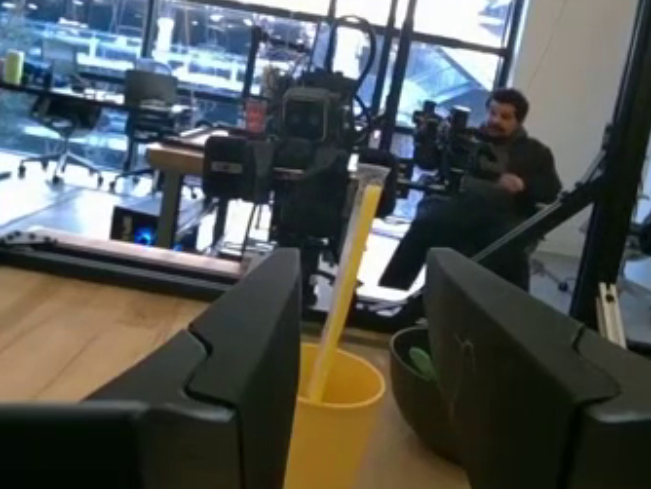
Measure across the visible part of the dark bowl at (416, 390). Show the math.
Actual span ≈ 10.4 cm
Edges: (403, 332), (431, 449)
Span in the image = sqrt((431 - 403)^2 + (449 - 332)^2) = 120 px
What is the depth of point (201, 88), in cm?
471.7
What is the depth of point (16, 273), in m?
0.76
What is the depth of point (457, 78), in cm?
460.0
